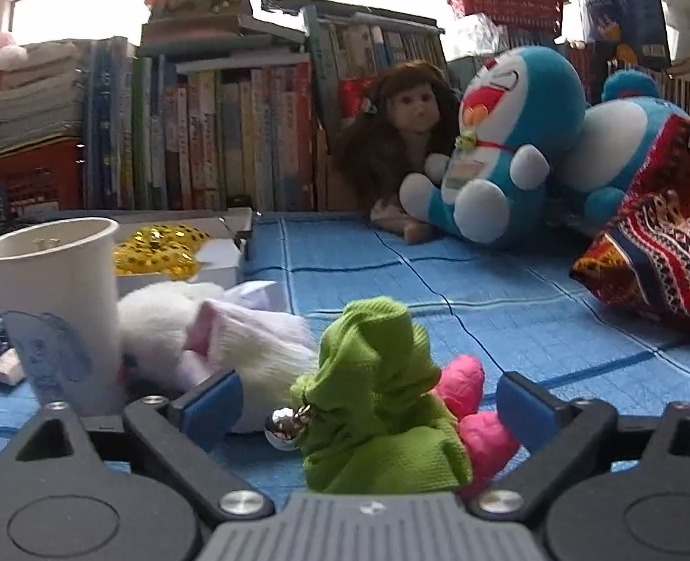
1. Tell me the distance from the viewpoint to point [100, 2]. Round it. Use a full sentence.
Point [100, 2] lies at roughly 0.68 meters from the camera.
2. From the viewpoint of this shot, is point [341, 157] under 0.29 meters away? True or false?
False
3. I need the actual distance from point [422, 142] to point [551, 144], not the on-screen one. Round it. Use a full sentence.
In the real scene, point [422, 142] and point [551, 144] are separated by 0.19 meters, point to point.
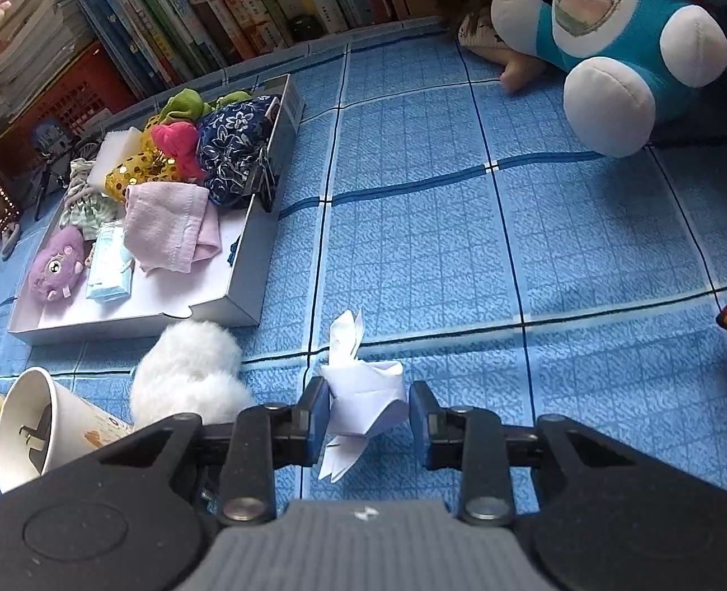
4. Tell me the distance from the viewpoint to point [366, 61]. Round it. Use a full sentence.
Point [366, 61] lies at roughly 0.36 meters from the camera.
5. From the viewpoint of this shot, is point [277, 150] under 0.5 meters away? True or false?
True
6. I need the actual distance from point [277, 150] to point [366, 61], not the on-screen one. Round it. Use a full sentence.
In the real scene, point [277, 150] and point [366, 61] are separated by 0.15 meters, point to point.
